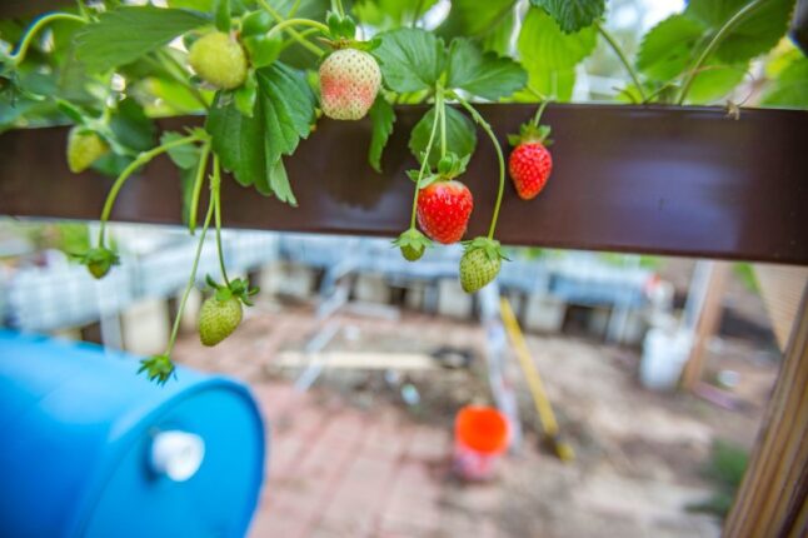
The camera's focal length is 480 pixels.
### Camera distance of the pink blushing strawberry near <349, 84>? Give it in centimetres.
The camera is 18.8cm from the pink blushing strawberry near <349, 84>.

### Between the spot at <223, 63> and the small green strawberry near <223, 310>, which is nearer the lens?
I'd say the spot at <223, 63>.

### Please verify whether the lens is less than 10cm from the red ripe strawberry near <530, 158>. Yes or no?
No

### Is it the case that the spot at <577, 125> is closer to the camera than the spot at <125, 110>? Yes or no?
Yes

### Where along the depth axis is the spot at <575, 6>, counting from the camera? Give it in centimetres.
Approximately 20.2cm.

### I'd like to know the distance between the small green strawberry near <223, 310> and the pink blushing strawberry near <349, 84>. Give it in centimetres.
Close to 11.1cm.

### Using depth, how far is the red ripe strawberry near <530, 158> from the spot at <223, 63>? Give it in centimetres.
About 12.9cm, straight-line.

